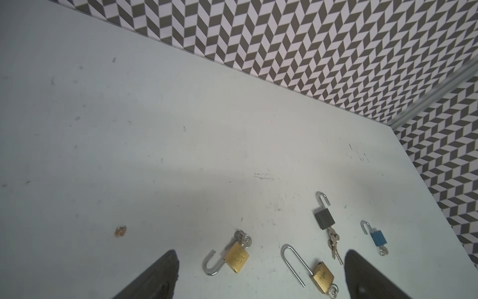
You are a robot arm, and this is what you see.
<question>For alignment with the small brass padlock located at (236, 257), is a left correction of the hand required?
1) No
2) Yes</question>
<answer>2) Yes</answer>
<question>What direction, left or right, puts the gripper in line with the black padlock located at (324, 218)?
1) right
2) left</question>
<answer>1) right</answer>
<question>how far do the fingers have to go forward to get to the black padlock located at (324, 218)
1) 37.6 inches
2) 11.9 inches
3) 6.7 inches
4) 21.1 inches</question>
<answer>3) 6.7 inches</answer>
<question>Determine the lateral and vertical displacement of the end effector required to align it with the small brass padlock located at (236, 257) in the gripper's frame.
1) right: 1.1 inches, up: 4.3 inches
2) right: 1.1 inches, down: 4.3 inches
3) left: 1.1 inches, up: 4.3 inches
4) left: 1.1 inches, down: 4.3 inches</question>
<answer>4) left: 1.1 inches, down: 4.3 inches</answer>
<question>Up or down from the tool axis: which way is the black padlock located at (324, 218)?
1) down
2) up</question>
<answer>1) down</answer>
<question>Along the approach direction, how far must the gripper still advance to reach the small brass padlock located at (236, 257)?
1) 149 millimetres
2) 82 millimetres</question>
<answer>2) 82 millimetres</answer>
